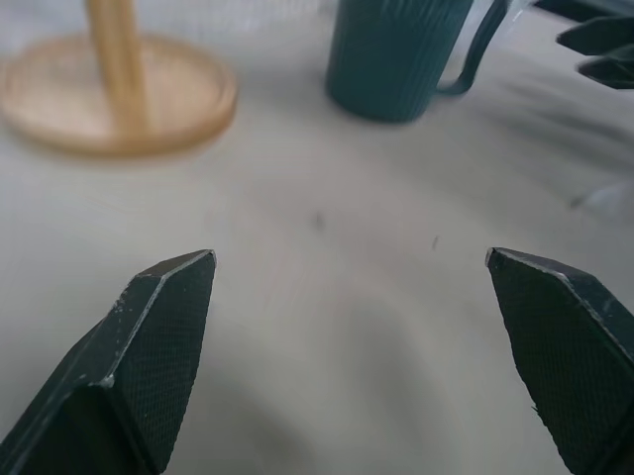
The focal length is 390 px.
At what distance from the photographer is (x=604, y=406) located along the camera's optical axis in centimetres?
6.0

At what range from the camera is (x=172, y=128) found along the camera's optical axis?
0.201m

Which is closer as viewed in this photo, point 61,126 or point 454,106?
point 61,126

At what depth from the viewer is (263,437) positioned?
0.344ft

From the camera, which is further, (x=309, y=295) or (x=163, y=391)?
(x=309, y=295)

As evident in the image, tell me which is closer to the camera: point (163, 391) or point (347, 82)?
point (163, 391)

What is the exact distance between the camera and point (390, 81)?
0.791ft

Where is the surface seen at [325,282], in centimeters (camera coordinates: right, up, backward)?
(0.3, -1.7, -15.2)

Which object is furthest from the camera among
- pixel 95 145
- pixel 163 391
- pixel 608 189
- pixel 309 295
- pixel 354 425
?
pixel 608 189

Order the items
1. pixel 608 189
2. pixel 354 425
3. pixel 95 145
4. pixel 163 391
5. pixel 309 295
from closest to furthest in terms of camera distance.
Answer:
pixel 163 391
pixel 354 425
pixel 309 295
pixel 95 145
pixel 608 189

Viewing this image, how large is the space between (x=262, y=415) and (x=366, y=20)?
0.209 m

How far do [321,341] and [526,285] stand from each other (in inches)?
2.78

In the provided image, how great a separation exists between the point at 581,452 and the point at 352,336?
79mm

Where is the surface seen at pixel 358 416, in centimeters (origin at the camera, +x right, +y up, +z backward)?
(1.2, -5.3, -11.6)

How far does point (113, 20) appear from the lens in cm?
19.3

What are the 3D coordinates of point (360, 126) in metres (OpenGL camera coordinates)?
(0.027, 0.070, -0.242)

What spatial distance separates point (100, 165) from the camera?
0.181m

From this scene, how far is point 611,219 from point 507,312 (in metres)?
0.177

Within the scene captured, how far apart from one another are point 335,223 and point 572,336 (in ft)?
0.389

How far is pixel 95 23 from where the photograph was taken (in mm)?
196

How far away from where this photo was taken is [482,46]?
25.4cm

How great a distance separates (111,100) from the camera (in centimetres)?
20.7

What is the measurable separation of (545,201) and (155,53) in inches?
9.93
